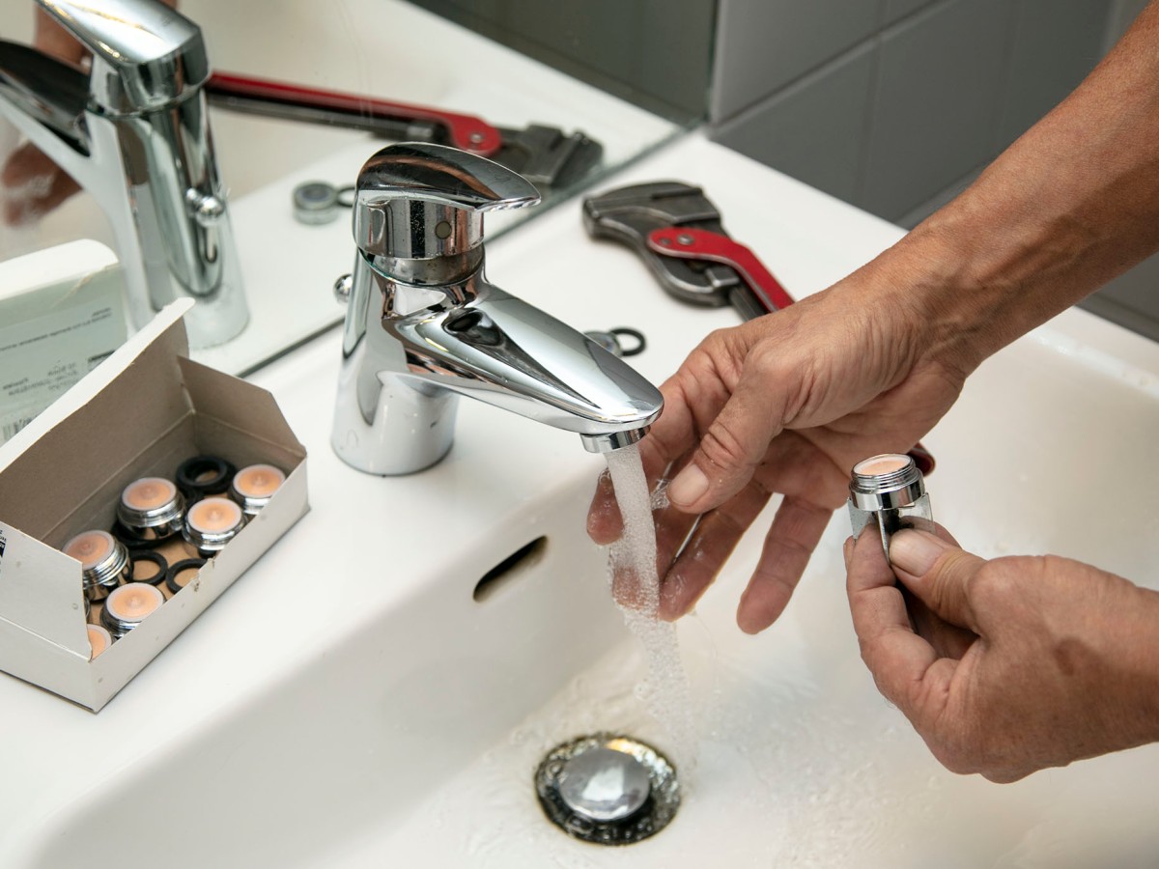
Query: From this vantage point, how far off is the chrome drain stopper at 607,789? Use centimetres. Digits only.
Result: 86.5
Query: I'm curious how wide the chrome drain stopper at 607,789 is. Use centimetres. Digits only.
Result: 6.4
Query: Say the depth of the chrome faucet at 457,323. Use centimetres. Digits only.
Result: 75.6
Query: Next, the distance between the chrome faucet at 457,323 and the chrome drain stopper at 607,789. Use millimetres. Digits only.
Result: 236
